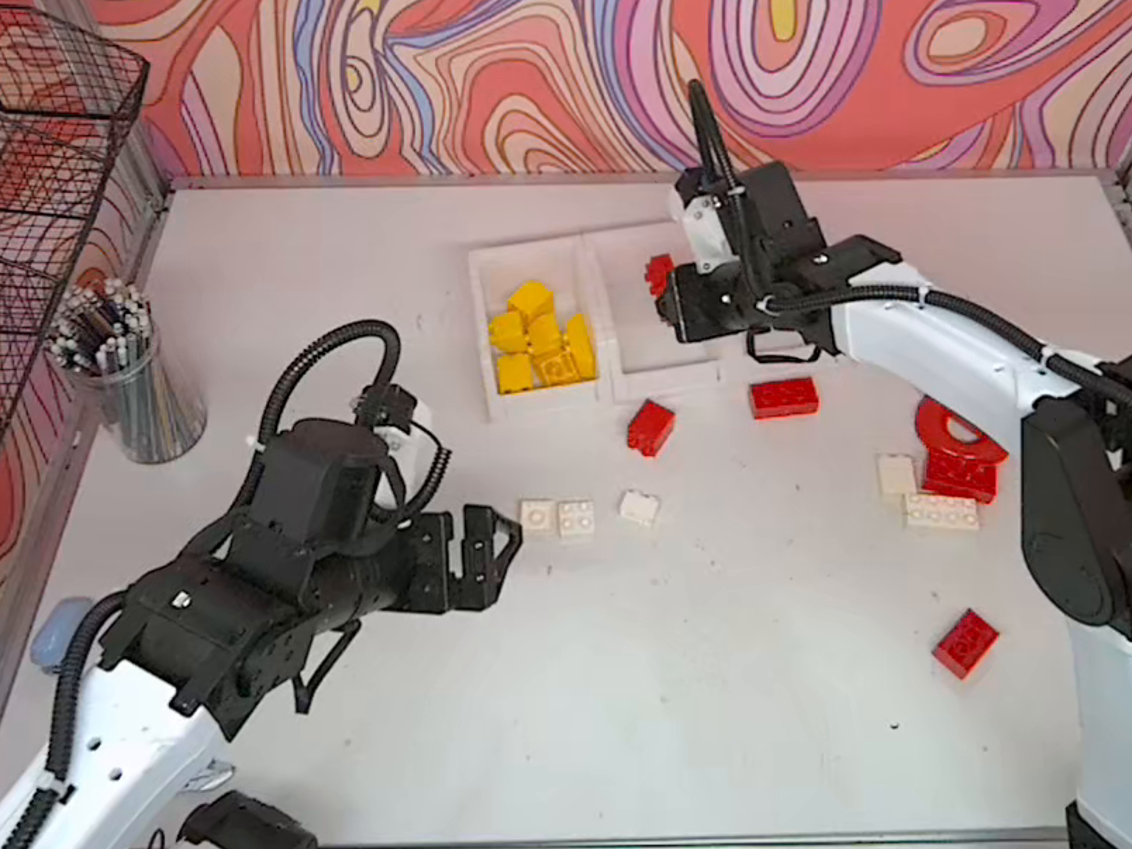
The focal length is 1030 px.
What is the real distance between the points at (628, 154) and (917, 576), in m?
0.60
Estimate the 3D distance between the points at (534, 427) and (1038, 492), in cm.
55.0
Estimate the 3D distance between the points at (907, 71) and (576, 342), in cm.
50.7
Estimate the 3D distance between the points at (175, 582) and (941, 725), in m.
0.62
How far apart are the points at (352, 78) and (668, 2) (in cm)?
36.9
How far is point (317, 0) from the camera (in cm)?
110.4
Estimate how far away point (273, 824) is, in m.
0.68
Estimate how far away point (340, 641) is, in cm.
65.6
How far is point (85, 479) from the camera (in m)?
0.99
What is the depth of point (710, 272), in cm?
88.5
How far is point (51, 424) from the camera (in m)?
1.06
